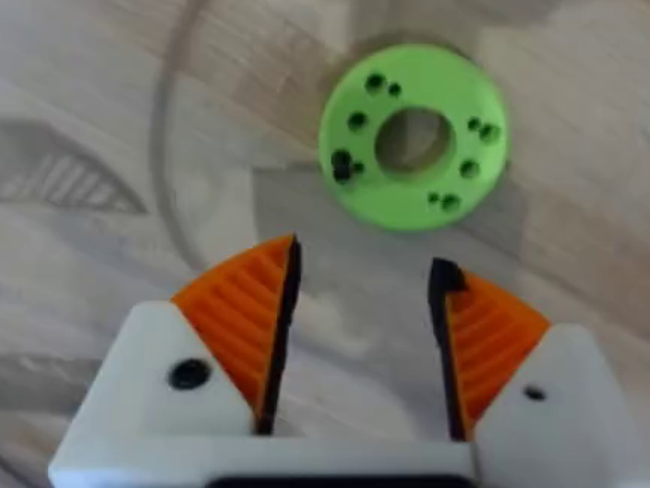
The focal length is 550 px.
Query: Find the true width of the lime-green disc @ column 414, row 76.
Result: 86 millimetres
